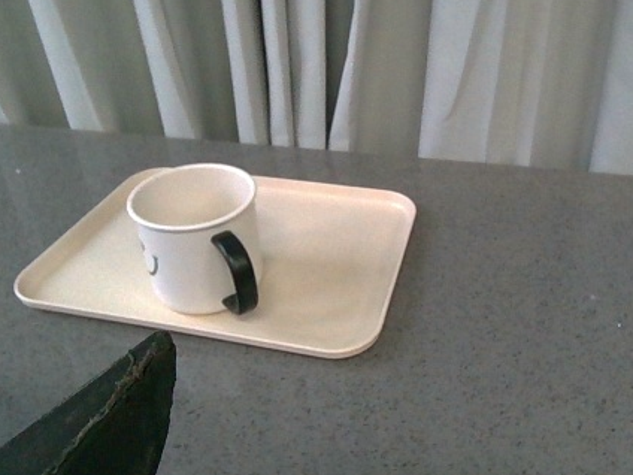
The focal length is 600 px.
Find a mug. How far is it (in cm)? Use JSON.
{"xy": [191, 211], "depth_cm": 49.8}
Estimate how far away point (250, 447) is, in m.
0.363
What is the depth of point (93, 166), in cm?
69.1
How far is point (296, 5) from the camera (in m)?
0.621
